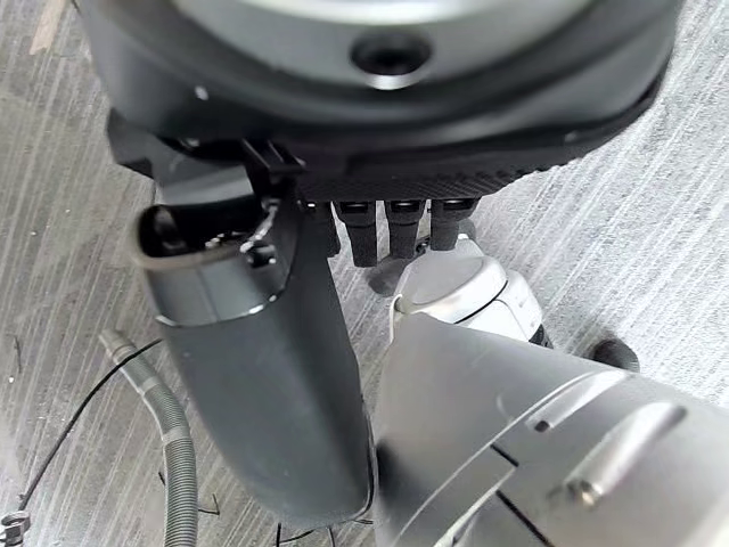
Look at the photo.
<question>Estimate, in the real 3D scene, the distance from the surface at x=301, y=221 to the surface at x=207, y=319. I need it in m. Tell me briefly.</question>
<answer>Looks like 0.024 metres.</answer>
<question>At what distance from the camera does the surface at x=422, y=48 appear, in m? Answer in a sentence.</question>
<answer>I'd say 0.043 metres.</answer>
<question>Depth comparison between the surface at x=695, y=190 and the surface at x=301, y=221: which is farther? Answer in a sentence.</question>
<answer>The farther one is the surface at x=695, y=190.</answer>
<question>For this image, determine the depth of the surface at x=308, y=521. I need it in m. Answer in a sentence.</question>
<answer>I'd say 0.080 metres.</answer>
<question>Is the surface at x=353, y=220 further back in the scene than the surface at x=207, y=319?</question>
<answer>Yes.</answer>
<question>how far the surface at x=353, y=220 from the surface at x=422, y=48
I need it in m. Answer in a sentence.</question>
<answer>They're about 0.091 metres apart.</answer>
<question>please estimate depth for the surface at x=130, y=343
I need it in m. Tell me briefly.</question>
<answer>0.722 metres.</answer>
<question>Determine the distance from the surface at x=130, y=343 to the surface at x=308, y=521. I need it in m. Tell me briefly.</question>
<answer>Best guess: 0.805 metres.</answer>
